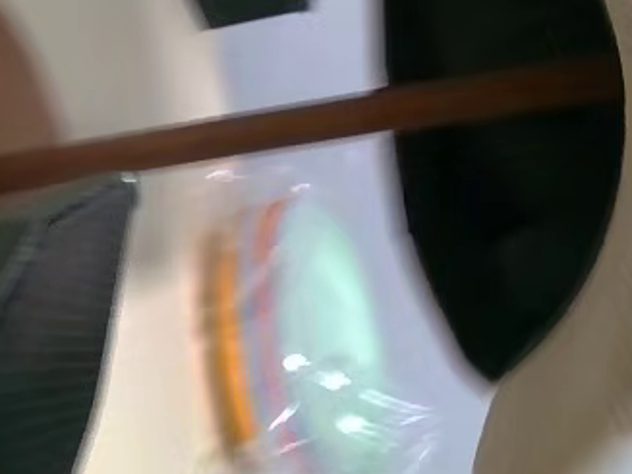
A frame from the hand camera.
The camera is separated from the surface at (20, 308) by 6.6 cm.
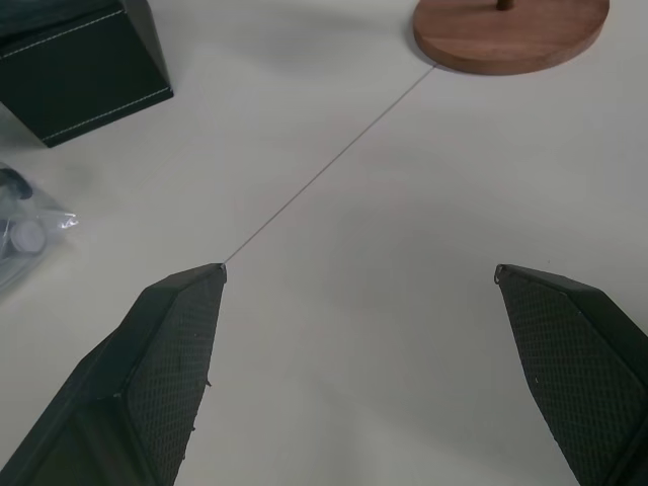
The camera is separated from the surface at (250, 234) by 27.1 cm.
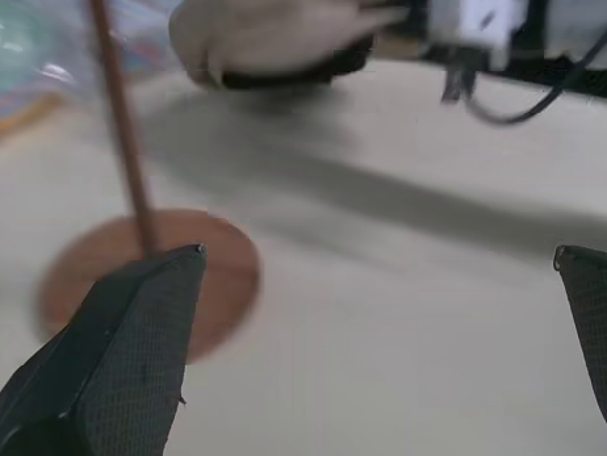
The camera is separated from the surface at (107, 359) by 6.4 cm.
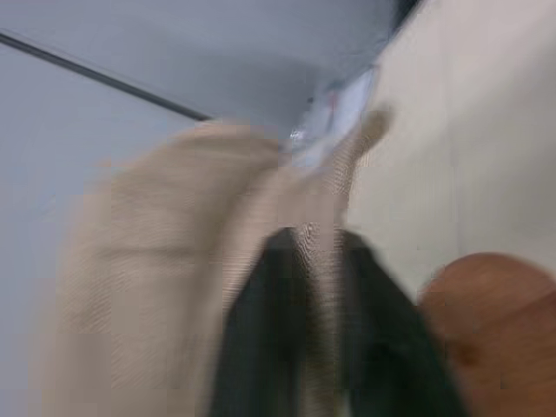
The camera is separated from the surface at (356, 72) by 68.4 cm.
